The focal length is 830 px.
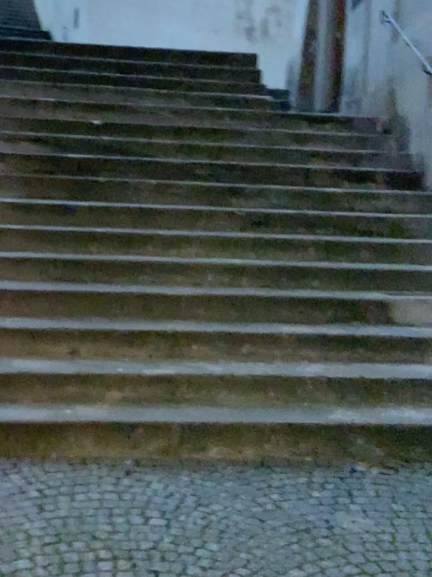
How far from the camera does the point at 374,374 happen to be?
14.0 feet

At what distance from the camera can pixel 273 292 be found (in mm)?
4794

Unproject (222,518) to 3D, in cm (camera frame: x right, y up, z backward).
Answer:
(2, -86, -310)

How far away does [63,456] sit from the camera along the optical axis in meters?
3.63

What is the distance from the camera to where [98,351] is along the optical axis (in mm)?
4166

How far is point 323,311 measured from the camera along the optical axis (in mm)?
4676

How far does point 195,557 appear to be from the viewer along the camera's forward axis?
2.76 meters

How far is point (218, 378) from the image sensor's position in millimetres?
4131

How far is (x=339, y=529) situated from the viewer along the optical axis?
3062mm

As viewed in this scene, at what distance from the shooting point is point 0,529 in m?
2.83
